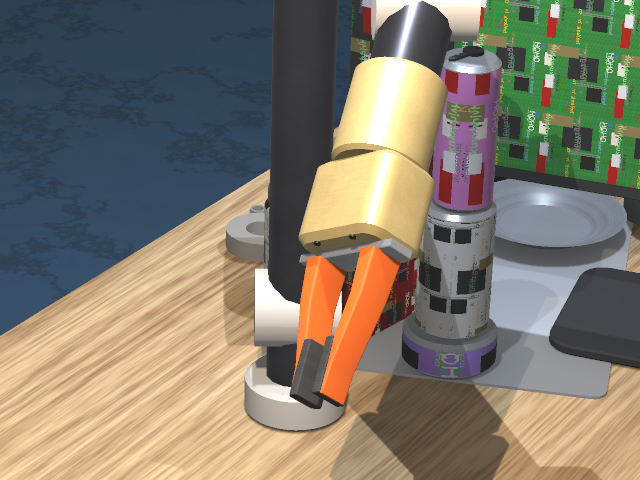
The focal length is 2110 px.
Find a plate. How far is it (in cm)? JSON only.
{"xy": [554, 215], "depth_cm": 216.4}
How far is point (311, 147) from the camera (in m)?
1.670
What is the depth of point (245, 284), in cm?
202.4
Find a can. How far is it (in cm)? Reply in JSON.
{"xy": [455, 273], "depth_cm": 182.3}
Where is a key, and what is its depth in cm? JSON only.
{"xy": [468, 52], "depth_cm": 177.0}
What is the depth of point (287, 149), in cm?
167.2
